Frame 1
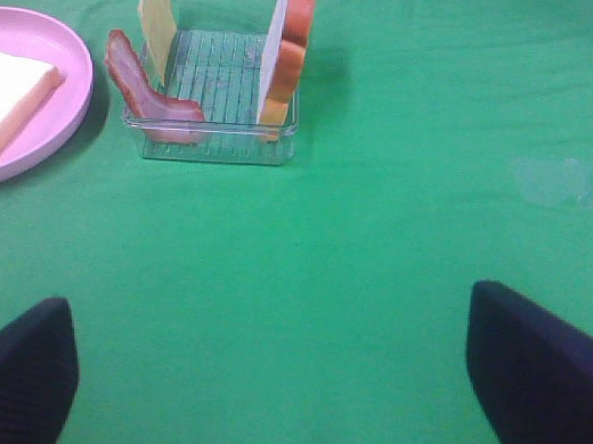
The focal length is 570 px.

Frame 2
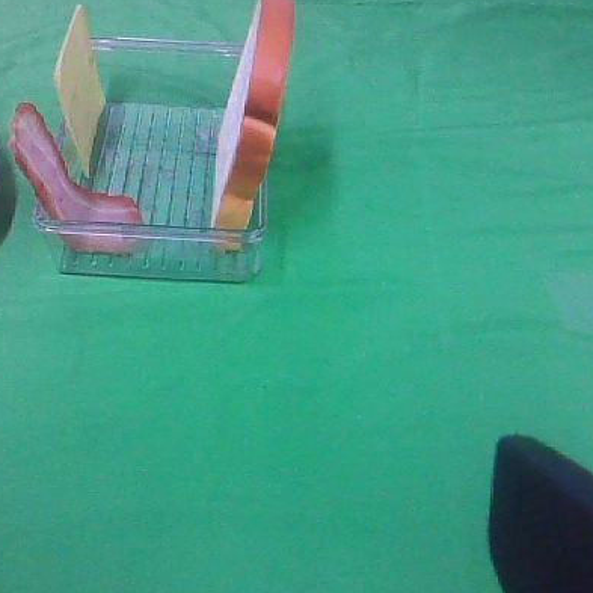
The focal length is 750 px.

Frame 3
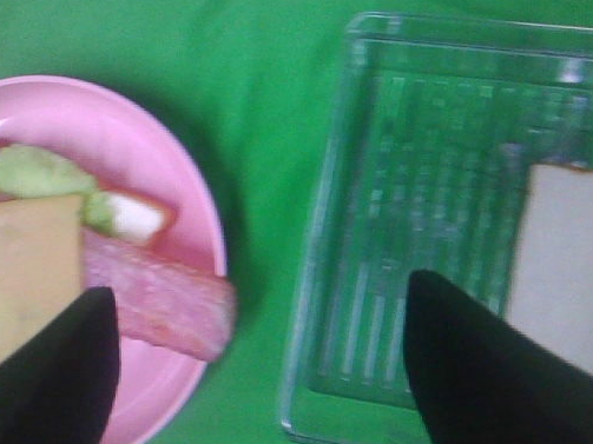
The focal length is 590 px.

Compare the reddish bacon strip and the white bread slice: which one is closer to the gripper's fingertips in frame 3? The reddish bacon strip.
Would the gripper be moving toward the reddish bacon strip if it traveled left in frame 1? Yep.
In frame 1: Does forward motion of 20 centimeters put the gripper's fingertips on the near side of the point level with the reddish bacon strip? Yep.
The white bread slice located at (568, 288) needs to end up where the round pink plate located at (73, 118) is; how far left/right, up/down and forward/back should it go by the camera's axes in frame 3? 26.2 centimeters to the left, 9.0 centimeters up, 2.7 centimeters forward.
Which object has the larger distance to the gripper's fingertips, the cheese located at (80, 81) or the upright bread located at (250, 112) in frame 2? The cheese.
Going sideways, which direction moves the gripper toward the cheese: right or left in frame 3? Left.
